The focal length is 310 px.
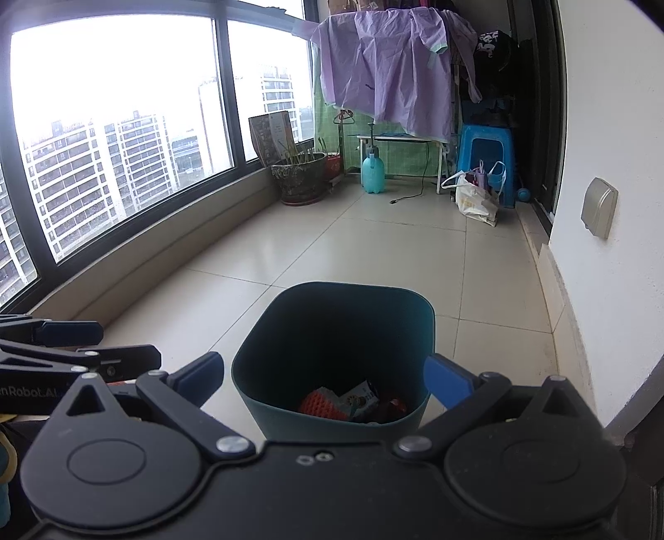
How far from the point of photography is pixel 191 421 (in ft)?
0.207

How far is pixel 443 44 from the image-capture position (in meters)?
1.054

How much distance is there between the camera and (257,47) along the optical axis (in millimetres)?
1389

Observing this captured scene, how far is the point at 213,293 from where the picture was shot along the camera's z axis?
1.001m

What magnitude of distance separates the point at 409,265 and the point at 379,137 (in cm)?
97.5

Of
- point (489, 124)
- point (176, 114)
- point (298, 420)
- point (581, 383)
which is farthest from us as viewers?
point (489, 124)

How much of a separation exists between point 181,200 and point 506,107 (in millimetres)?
1899

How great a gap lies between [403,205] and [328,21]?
3.957ft

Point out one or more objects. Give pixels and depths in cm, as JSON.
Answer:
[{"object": "bin", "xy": [332, 291], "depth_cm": 46.5}]

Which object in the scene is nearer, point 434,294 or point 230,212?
point 434,294

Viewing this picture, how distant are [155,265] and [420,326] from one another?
42.13 inches

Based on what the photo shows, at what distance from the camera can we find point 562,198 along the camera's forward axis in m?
0.746

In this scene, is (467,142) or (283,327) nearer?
(283,327)

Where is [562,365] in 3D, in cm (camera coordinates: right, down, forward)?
(54.2, 18.6, 55.5)

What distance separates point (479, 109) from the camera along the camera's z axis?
4.693ft

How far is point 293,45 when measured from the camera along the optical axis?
5.487 feet

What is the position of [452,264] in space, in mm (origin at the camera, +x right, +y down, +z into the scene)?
(428, -74, 1026)

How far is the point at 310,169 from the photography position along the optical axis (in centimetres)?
160.3
